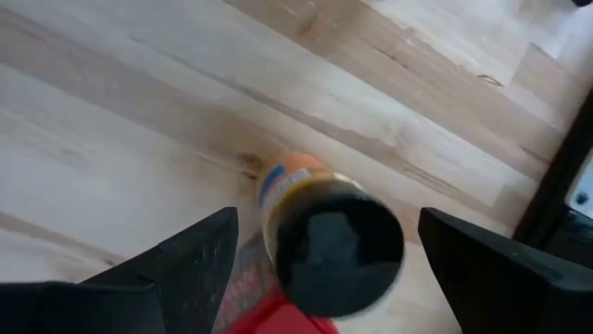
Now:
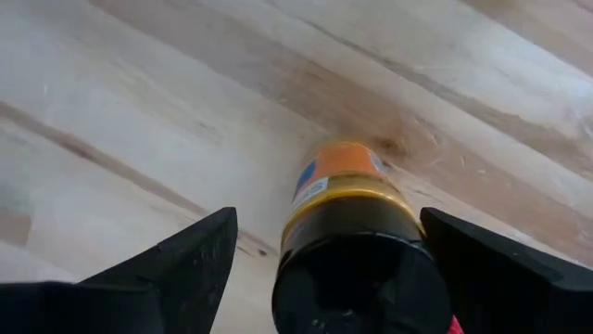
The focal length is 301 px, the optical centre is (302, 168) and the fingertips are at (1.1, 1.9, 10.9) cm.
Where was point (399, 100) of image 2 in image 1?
[259, 121]
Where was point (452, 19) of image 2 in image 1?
[293, 56]
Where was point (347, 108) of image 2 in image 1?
[215, 129]
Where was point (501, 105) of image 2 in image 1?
[338, 122]
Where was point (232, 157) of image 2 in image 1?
[102, 181]
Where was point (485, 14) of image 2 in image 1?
[317, 54]
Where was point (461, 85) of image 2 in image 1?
[307, 108]
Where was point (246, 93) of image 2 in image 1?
[116, 120]
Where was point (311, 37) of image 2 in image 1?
[177, 69]
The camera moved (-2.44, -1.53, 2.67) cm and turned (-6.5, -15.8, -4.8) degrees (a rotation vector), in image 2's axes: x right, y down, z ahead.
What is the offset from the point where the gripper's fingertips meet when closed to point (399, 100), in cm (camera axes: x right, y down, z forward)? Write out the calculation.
Same point in image 1: (259, 121)
Lens distortion: small
Corrected for the turn = (259, 121) rotated by (6.5, 15.8, 4.8) degrees = (348, 85)
Disparity in x = 348 - 399 = -51 px
Pixels from centre = 348 - 302 = 46 px
Depth = (focal length × move right - pixels from centre × move ahead) / disparity = (301 × (-2.44) - 46 × 2.67) / (-51) = (-734.44 - 122.82) / (-51) = -857.26 / (-51) = 16.8 cm
Right of the camera = (x - centre x) × depth / focal length = (399 - 302) × 16.8 / 301 = 5.4 cm
Down from the camera = (y - centre y) × depth / focal length = (100 - 168) × 16.8 / 301 = -3.8 cm
From the fingertips = (right, down, depth) - fingertips = (5.4, -3.8, 16.8) - (1.1, 1.9, 10.9) = (4.3, -5.7, 5.9) cm
If I closed now, would that point be between the fingertips? no
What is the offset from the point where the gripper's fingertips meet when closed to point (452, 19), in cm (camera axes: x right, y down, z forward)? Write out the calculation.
Same point in image 1: (293, 56)
Lens distortion: small
Corrected for the turn = (293, 56) rotated by (6.5, 15.8, 4.8) degrees = (391, 13)
Disparity in x = 391 - 452 = -61 px
Pixels from centre = 391 - 302 = 89 px
Depth = (focal length × move right - pixels from centre × move ahead) / disparity = (301 × (-2.44) - 89 × 2.67) / (-61) = (-734.44 - 237.63) / (-61) = -972.07 / (-61) = 15.9 cm
Right of the camera ≈ 8.0 cm
Down from the camera ≈ -8.0 cm
From the fingertips = (right, down, depth) - fingertips = (8.0, -8.0, 15.9) - (1.1, 1.9, 10.9) = (6.9, -9.9, 5.0) cm
If I closed now, would that point be between the fingertips? no
